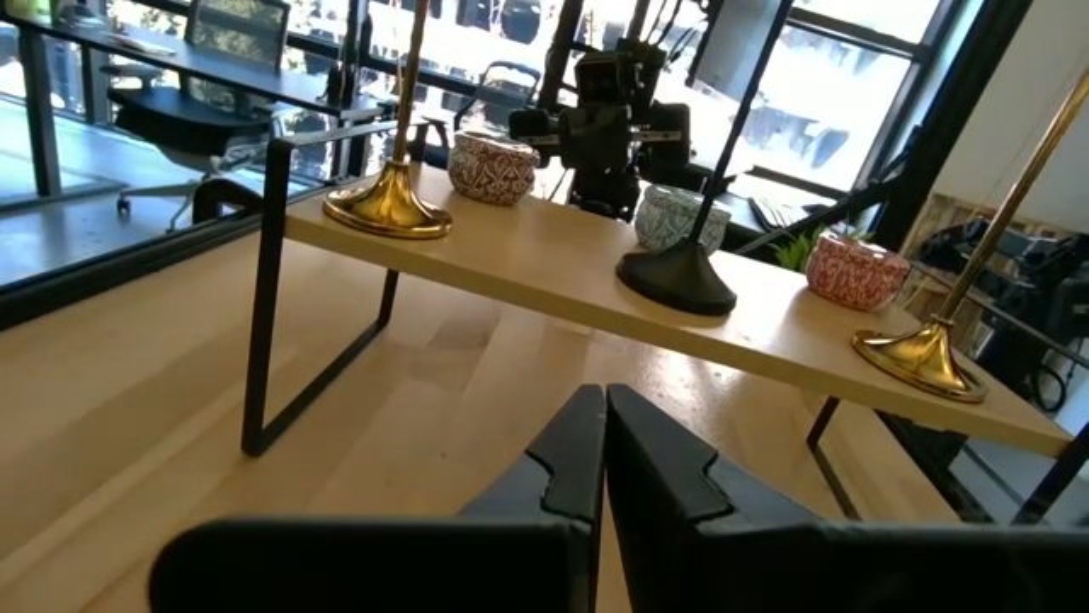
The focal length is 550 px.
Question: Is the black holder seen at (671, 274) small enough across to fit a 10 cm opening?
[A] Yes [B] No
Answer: [A]

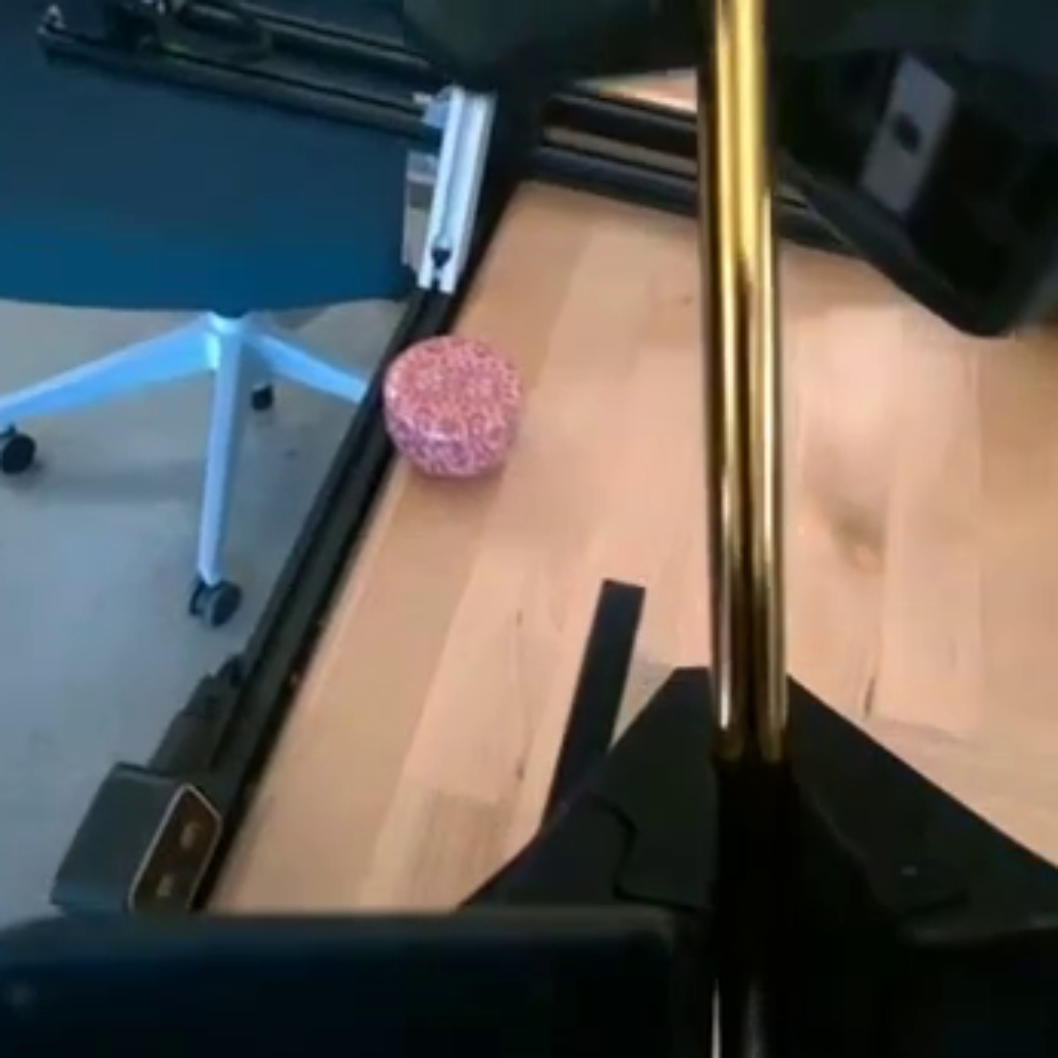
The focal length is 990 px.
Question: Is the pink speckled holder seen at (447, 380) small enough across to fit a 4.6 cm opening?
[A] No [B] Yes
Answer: [A]

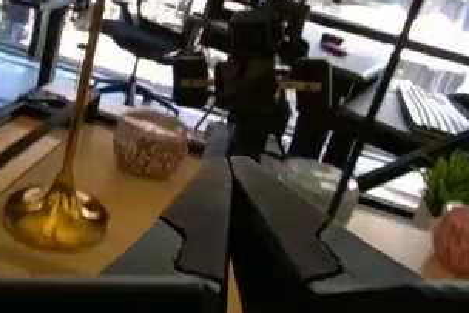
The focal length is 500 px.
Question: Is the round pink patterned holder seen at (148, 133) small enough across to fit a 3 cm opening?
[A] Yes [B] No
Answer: [B]

